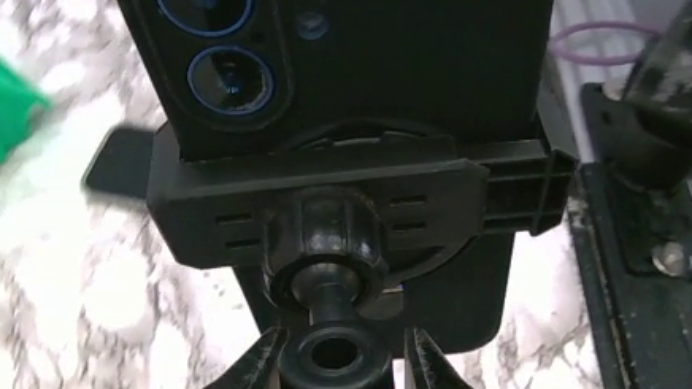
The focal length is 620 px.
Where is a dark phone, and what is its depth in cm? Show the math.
Pixel: (299, 11)
Endpoints: (126, 19), (548, 19)
Span in the image = 548 - 126 = 422 px
Actual span: about 7.4 cm
Distance from the camera = focal length * actual span / span in the image = 620 * 7.4 / 422 = 10.9 cm
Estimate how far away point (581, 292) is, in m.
0.455
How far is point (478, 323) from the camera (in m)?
0.193
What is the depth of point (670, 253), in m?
0.468
